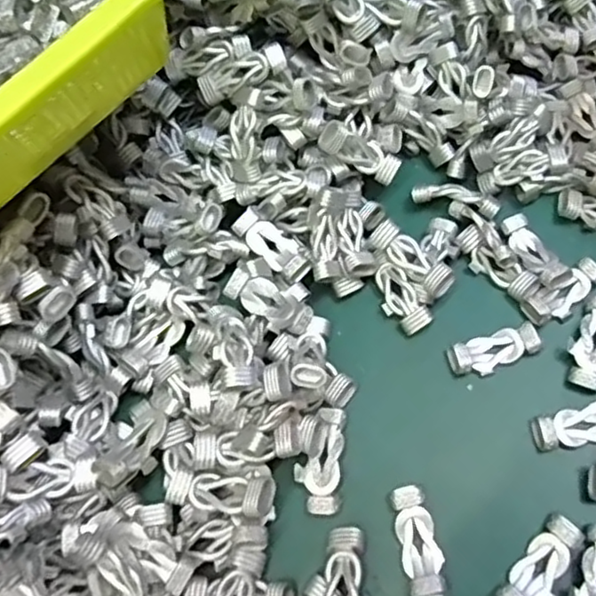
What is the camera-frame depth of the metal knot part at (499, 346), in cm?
29.3
